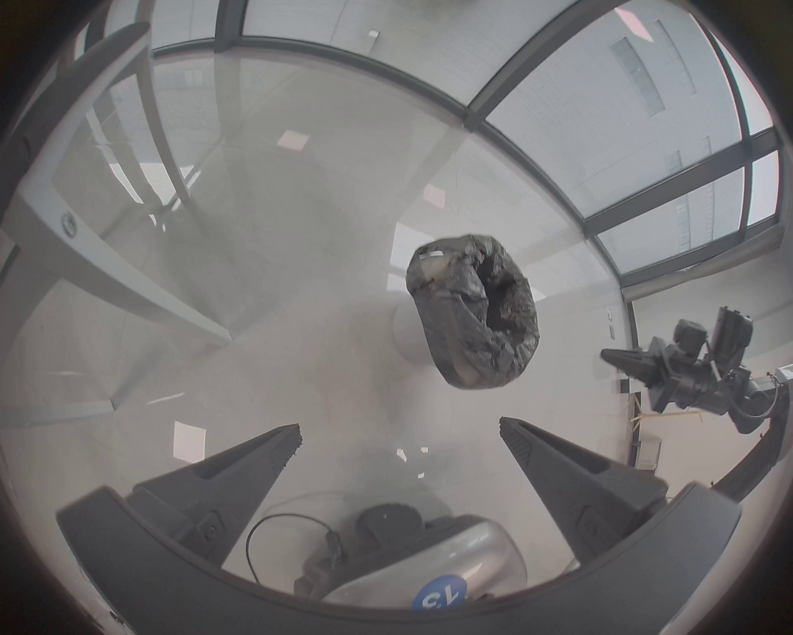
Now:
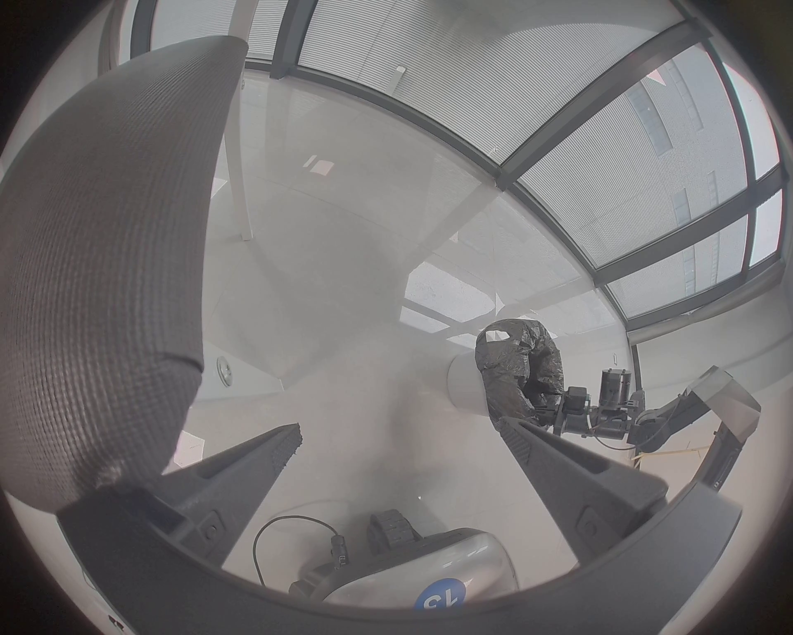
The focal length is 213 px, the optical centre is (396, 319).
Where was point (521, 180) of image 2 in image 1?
[490, 120]
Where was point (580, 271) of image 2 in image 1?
[567, 221]
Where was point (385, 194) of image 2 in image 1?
[322, 137]
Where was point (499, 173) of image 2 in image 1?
[466, 114]
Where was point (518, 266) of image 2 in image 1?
[488, 206]
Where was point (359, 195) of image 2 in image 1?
[292, 141]
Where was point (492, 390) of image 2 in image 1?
[422, 322]
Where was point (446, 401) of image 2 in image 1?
[394, 350]
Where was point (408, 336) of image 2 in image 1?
[342, 276]
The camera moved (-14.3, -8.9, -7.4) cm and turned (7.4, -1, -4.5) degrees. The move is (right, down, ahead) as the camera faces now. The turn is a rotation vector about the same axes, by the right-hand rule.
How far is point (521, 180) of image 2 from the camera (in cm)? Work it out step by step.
In image 1: (490, 120)
Lens distortion: too large to triangulate
Depth ≈ 111.1 cm
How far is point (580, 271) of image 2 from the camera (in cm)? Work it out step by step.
In image 1: (567, 221)
Lens distortion: too large to triangulate
Depth ≈ 141.8 cm
